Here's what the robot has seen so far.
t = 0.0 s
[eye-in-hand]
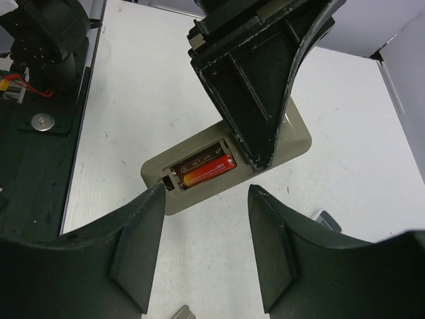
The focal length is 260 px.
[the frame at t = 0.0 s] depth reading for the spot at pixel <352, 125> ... 58 cm
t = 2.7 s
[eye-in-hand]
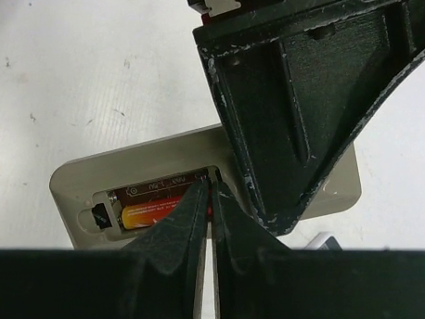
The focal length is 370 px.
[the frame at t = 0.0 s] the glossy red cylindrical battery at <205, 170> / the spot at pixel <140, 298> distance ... 11 cm
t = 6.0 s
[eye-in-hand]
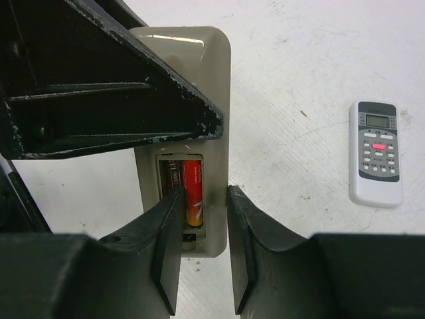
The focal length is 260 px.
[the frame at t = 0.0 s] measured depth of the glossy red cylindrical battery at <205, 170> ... 19 cm
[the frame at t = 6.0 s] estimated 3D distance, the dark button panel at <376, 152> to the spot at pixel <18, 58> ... 34 cm
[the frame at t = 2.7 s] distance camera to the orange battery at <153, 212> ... 15 cm
